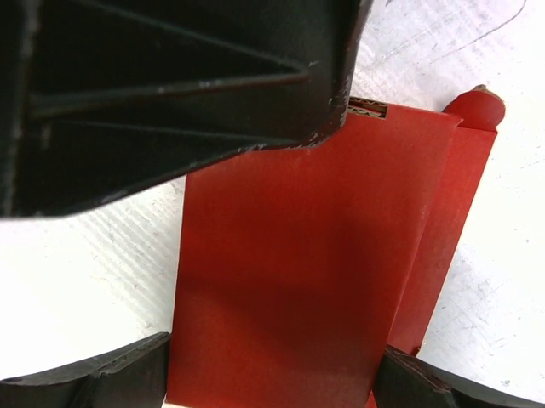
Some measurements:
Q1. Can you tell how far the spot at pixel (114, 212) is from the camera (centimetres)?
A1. 13.1

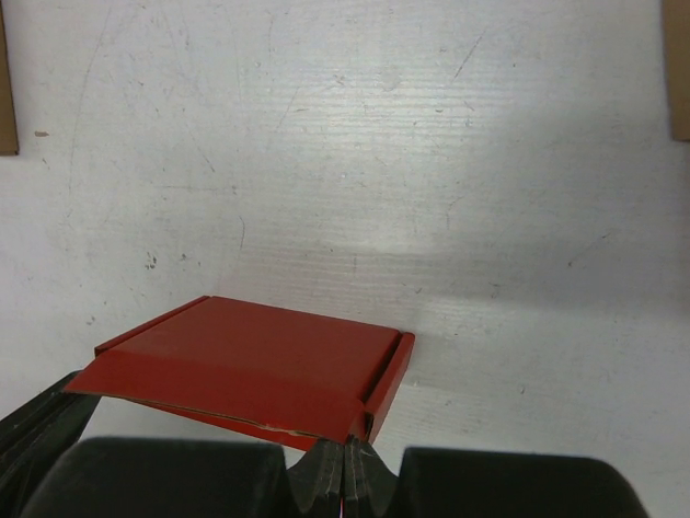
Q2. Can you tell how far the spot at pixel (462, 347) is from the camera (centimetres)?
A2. 21.5

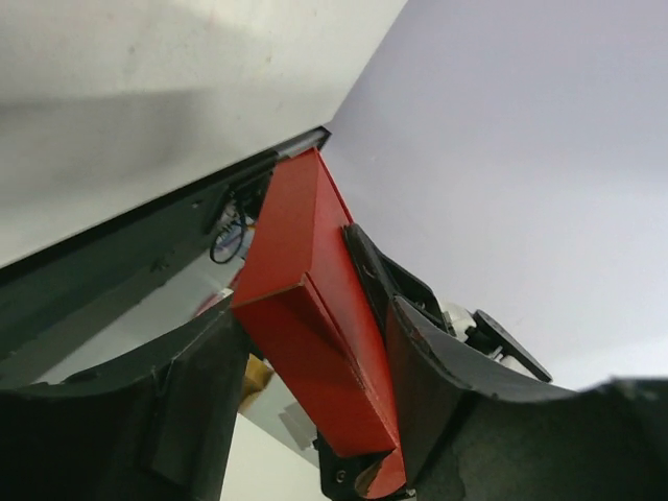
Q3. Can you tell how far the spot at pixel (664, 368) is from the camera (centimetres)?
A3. 80.4

